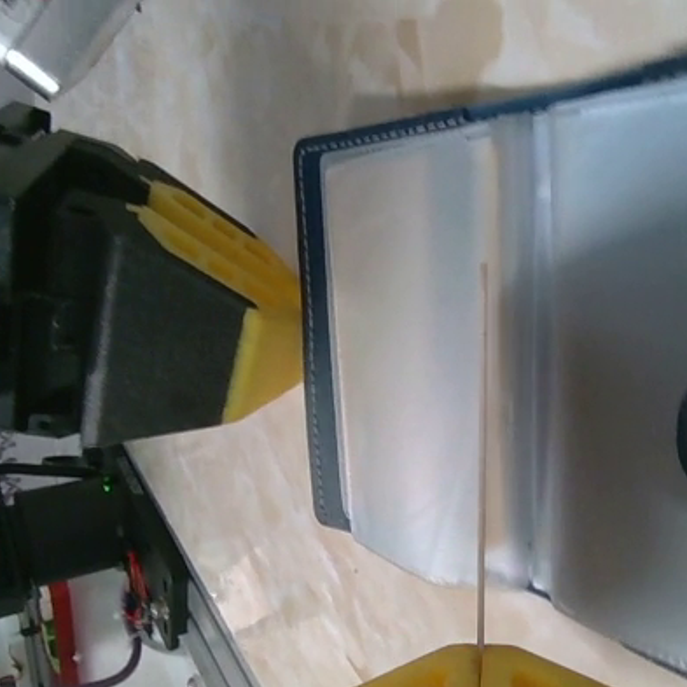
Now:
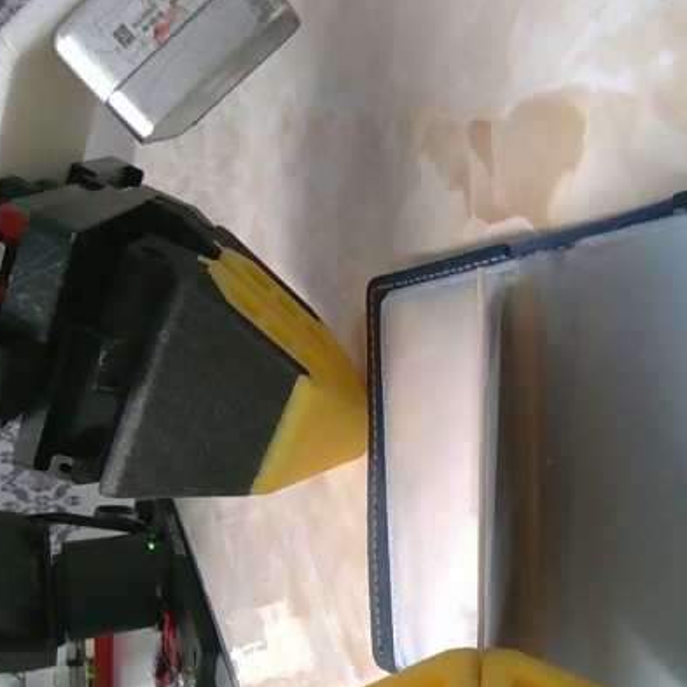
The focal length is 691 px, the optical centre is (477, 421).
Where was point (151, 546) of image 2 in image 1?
[106, 489]
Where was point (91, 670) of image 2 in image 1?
[50, 630]
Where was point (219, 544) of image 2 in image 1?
[178, 474]
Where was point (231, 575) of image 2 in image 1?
[194, 501]
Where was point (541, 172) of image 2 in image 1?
[466, 62]
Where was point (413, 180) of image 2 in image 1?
[346, 84]
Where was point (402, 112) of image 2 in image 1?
[329, 18]
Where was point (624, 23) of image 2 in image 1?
out of view
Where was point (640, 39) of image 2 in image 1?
out of view
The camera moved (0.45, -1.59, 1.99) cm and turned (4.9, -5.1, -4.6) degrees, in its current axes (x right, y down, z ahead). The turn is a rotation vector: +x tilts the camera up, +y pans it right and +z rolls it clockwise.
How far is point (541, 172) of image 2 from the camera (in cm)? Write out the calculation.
Same point in image 1: (466, 62)
Lens distortion: small
With the camera's turn undone = (466, 62) rotated by (-4.9, 5.1, 4.6) degrees = (552, 135)
Disparity in y = 135 − 172 = -37 px
Pixels from centre = 135 − 421 = -286 px
Depth = (focal length × move down − pixels from centre × move ahead) ÷ disparity = (691 × (-1.59) − (-286) × 1.99) ÷ (-37) = (-1098.69 − (-569.14)) ÷ (-37) = -529.55 ÷ (-37) = 14.3 cm
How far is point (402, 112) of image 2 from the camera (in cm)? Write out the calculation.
Same point in image 1: (329, 18)
Lens distortion: small
With the camera's turn undone = (329, 18) rotated by (-4.9, 5.1, 4.6) degrees = (426, 91)
Disparity in x = 426 − 402 = 24 px
Pixels from centre = 426 − 477 = -51 px
Depth = (focal length × move right − pixels from centre × move ahead) ÷ disparity = (691 × 0.45 − (-51) × 1.99) ÷ 24 = (310.95 − (-101.49)) ÷ 24 = 412.44 ÷ 24 = 17.2 cm
